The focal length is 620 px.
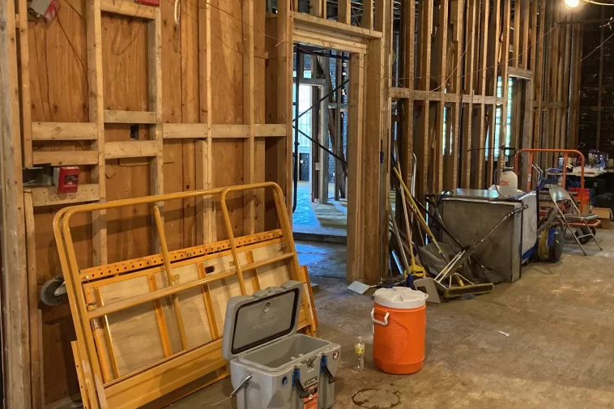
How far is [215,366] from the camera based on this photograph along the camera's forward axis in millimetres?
3617

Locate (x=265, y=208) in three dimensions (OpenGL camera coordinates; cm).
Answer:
(-31, -3, -460)

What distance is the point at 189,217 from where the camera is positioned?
13.1 ft

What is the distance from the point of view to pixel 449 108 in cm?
702

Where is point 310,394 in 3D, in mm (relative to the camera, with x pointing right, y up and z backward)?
(18, -954, -3113)

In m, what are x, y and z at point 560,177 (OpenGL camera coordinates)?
(3.98, 0.42, -9.77)

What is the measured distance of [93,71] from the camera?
327 cm

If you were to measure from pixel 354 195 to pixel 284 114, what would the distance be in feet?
4.86

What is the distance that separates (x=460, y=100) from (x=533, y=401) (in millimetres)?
4352

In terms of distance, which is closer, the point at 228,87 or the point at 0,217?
the point at 0,217

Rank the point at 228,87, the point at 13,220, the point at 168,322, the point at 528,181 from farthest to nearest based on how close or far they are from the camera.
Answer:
the point at 528,181 > the point at 228,87 > the point at 168,322 > the point at 13,220

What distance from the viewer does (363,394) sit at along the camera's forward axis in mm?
3507

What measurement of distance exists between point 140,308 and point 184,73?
1.45 meters

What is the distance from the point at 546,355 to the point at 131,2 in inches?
133

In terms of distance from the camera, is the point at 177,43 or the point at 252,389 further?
the point at 177,43

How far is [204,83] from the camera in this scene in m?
3.93

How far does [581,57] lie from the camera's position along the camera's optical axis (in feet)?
37.6

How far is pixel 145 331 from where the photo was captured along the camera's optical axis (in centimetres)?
339

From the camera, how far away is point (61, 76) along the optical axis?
3204mm

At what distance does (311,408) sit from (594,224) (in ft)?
18.9

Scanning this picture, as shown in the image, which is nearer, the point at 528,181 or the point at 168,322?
the point at 168,322

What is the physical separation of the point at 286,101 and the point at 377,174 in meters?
1.54

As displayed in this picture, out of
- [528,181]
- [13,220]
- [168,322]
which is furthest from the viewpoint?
[528,181]
